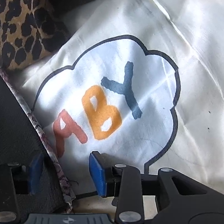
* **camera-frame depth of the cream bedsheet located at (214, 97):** 15 centimetres
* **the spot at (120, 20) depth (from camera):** 18 centimetres
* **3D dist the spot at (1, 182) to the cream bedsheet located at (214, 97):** 15 centimetres
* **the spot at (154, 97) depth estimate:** 17 centimetres
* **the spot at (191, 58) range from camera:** 16 centimetres
